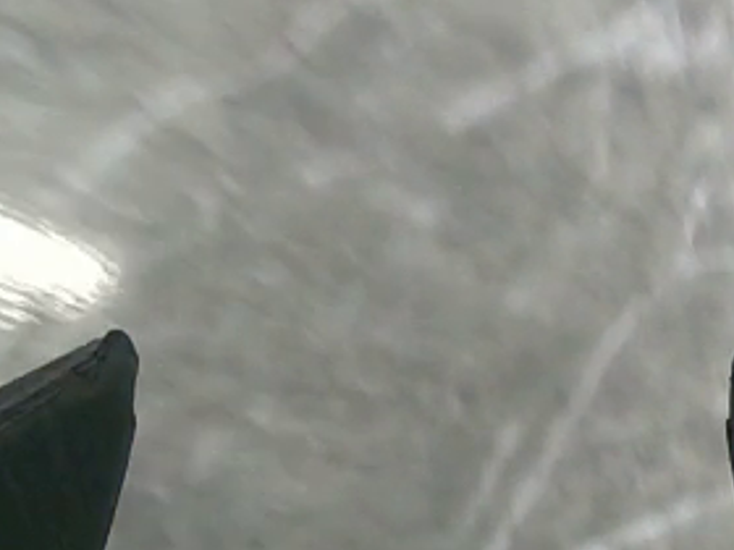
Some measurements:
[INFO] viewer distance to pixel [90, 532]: 138 millimeters
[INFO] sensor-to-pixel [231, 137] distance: 265 millimeters
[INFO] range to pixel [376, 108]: 278 millimeters
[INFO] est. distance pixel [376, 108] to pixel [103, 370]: 154 millimeters
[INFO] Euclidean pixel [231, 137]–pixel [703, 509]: 173 millimeters
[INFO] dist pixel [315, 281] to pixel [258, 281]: 15 millimeters
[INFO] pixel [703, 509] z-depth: 298 millimeters
